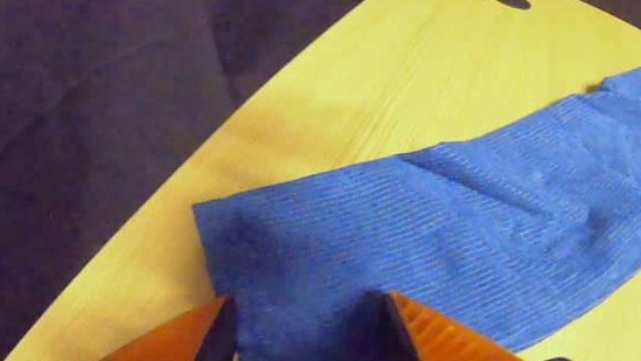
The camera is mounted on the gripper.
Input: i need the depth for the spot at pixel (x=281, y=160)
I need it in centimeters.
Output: 20 centimeters
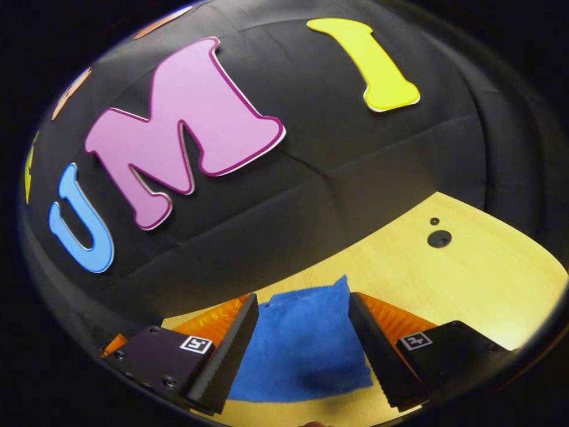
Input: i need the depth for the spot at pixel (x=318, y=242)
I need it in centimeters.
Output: 43 centimeters
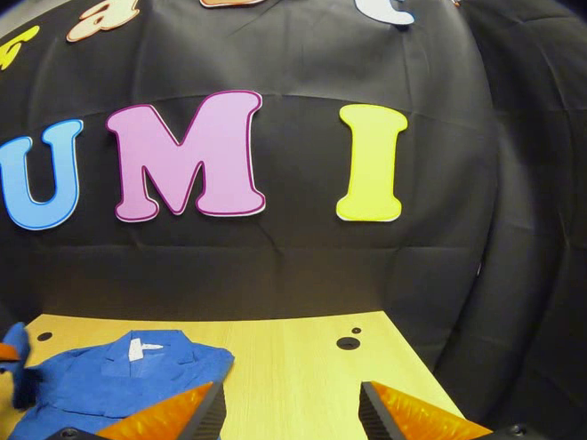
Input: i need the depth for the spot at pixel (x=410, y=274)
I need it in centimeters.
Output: 75 centimeters
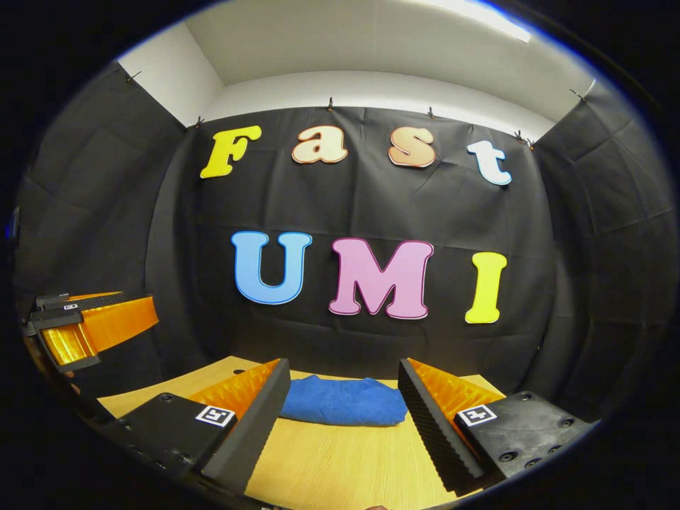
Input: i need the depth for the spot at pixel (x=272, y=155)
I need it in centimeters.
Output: 91 centimeters
